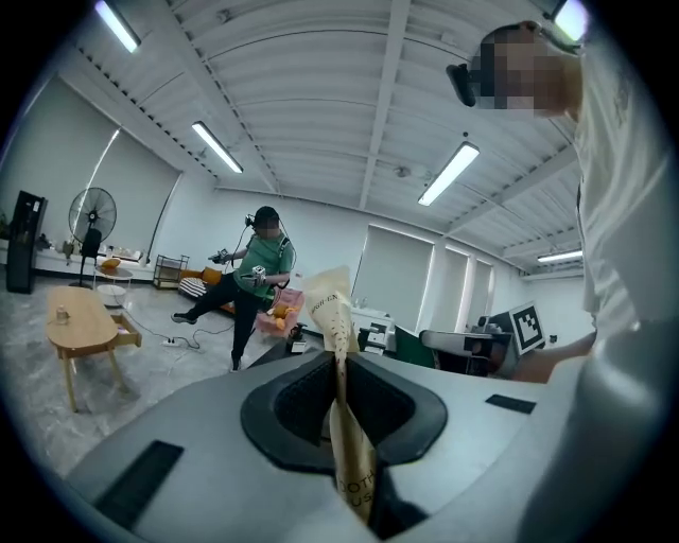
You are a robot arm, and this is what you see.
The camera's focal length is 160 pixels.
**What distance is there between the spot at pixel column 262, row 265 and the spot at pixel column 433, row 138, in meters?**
2.310 meters

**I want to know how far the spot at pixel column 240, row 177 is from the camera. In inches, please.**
128.7 inches

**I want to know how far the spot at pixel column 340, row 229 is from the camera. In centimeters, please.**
341.8 centimeters

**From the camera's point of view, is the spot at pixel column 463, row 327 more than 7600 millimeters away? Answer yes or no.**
no

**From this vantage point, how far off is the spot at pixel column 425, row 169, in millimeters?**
1617 millimeters

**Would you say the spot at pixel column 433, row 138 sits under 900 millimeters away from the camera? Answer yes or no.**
no

